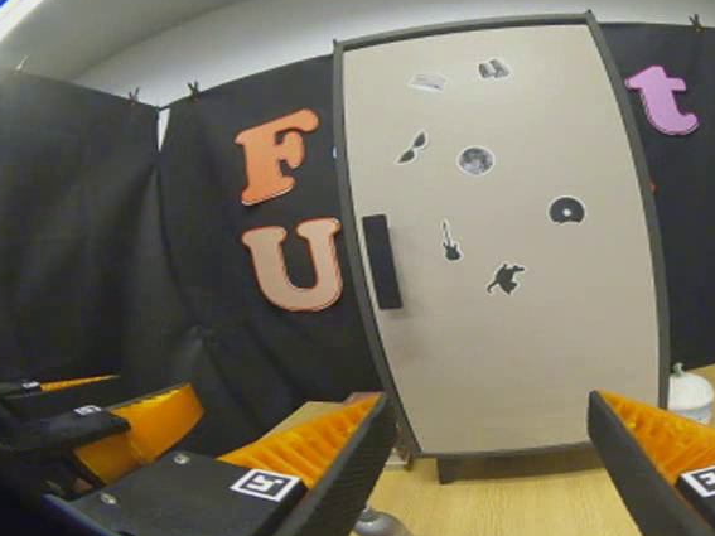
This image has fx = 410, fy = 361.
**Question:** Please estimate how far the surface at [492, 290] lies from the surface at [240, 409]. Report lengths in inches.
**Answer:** 37.4 in

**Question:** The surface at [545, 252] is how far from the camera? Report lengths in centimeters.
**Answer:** 46.5 cm

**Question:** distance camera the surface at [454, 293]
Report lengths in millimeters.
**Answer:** 512 mm

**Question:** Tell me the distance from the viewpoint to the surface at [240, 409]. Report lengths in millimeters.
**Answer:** 1128 mm

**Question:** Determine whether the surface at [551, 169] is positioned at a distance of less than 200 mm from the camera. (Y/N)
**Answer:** N

